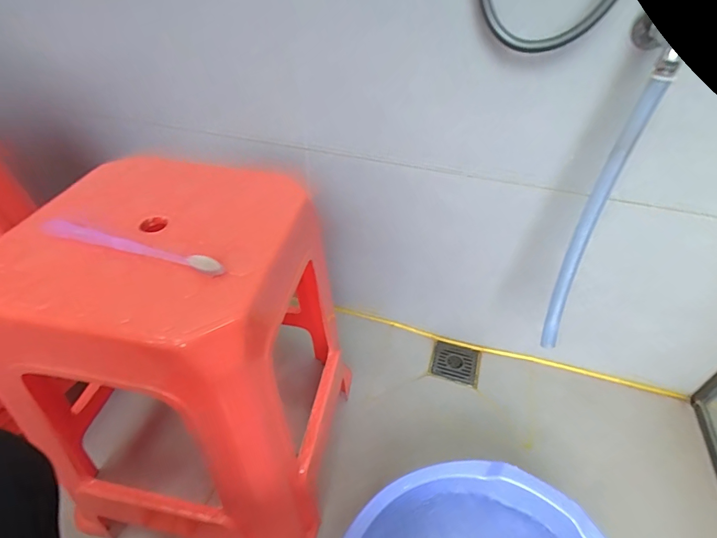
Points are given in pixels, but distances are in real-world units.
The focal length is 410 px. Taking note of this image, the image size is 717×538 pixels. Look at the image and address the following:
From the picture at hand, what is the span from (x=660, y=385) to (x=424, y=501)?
0.57 meters

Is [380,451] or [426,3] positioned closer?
[426,3]

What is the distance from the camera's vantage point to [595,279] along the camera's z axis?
2.273 feet

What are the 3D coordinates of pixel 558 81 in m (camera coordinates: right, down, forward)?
(0.262, -0.245, 0.531)

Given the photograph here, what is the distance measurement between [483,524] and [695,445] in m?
0.47

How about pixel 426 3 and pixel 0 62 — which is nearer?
pixel 426 3

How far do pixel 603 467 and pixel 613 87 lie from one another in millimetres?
606

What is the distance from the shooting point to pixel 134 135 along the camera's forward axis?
2.471 feet

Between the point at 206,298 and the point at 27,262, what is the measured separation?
17.5 cm

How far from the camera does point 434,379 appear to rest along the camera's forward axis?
32.11 inches

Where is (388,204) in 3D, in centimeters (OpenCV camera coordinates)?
(5.3, -11.6, 73.0)

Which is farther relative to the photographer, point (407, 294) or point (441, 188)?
point (407, 294)

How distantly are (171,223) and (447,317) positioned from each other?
59.9 cm

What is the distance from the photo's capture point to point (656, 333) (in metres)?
0.72

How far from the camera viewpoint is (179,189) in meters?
0.44

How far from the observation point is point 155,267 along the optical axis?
365 mm

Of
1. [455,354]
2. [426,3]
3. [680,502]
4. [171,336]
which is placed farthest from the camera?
[455,354]

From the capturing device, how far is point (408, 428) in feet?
2.45

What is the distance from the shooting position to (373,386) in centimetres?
80.0

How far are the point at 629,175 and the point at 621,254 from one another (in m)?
0.14

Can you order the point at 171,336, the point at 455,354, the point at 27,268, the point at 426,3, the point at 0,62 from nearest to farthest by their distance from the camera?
the point at 171,336
the point at 27,268
the point at 426,3
the point at 0,62
the point at 455,354

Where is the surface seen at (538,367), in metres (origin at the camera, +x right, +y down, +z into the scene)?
(0.366, 0.201, 0.824)

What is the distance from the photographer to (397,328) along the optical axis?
0.90 m
